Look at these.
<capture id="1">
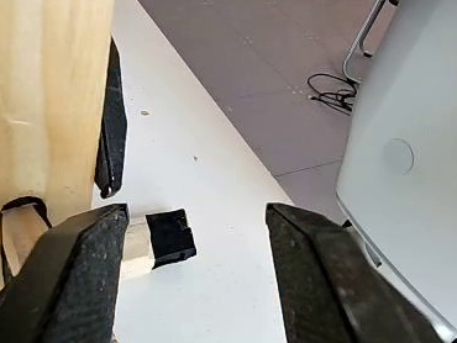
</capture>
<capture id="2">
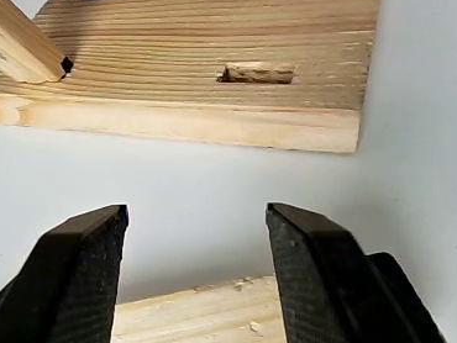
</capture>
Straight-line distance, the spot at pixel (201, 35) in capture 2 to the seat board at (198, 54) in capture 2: 0.018 m.
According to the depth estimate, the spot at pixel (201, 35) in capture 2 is 0.221 m from the camera.
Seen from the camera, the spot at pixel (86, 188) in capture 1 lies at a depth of 0.107 m.
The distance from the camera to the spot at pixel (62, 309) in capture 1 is 0.057 m.
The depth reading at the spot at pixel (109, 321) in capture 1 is 0.077 m.
